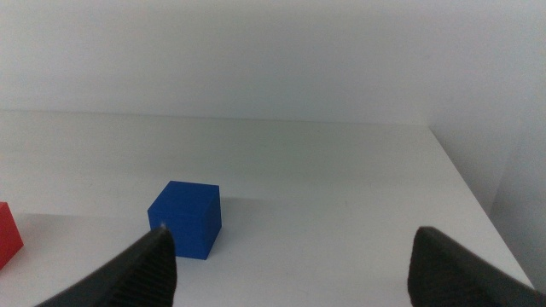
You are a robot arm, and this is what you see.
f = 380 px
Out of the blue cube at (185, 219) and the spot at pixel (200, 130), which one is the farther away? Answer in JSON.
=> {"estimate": "spot at pixel (200, 130)"}
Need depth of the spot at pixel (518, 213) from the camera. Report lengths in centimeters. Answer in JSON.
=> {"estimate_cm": 59.9}
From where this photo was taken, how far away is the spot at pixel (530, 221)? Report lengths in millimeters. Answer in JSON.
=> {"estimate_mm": 564}
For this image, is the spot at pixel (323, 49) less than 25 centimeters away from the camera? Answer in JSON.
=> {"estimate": false}
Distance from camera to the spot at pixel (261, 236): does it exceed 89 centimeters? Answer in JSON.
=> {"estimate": false}
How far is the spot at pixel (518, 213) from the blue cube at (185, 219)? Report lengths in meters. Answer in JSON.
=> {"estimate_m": 0.530}
